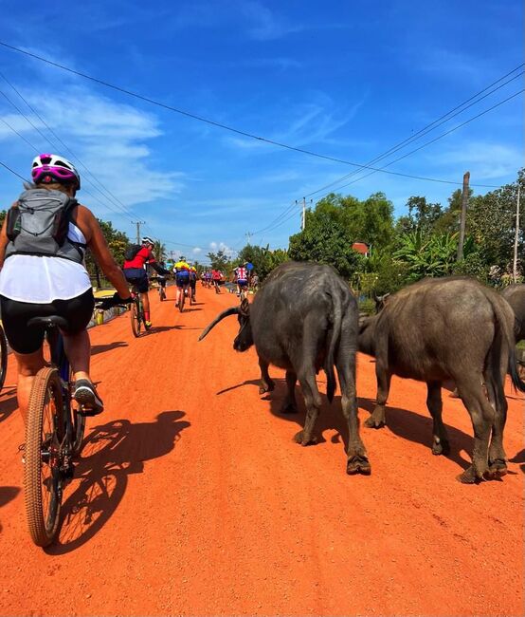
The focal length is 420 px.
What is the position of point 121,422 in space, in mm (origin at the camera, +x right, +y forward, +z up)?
(-1582, 4766, -1284)

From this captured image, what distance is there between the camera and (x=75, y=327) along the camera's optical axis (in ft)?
9.49

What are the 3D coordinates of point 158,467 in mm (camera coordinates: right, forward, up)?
(-912, 3727, -1395)

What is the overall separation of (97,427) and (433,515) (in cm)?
343

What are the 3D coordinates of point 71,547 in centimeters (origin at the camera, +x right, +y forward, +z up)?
(-120, 267, -150)

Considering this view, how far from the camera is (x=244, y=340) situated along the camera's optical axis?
6.04 meters

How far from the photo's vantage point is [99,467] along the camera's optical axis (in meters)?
3.69

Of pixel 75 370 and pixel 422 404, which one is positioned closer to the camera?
pixel 75 370

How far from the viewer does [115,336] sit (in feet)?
34.8

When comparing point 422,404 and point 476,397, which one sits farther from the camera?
point 422,404

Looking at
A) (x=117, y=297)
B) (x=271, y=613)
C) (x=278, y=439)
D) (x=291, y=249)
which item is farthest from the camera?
(x=291, y=249)

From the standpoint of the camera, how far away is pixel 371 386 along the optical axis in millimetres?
6793

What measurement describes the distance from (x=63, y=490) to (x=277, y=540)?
1727 millimetres

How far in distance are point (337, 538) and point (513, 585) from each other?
1.02 m

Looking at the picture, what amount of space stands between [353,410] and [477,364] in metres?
1.18

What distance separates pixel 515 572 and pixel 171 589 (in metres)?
2.04

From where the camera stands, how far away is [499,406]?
13.0 feet

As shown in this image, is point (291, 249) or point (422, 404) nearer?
point (422, 404)

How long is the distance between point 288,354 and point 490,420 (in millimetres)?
1971

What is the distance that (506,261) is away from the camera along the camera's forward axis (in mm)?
30969

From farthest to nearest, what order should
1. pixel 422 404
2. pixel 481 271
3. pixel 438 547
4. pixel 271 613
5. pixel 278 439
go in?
pixel 481 271
pixel 422 404
pixel 278 439
pixel 438 547
pixel 271 613

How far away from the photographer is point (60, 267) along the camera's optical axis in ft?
9.01

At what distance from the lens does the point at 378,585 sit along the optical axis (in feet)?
7.88
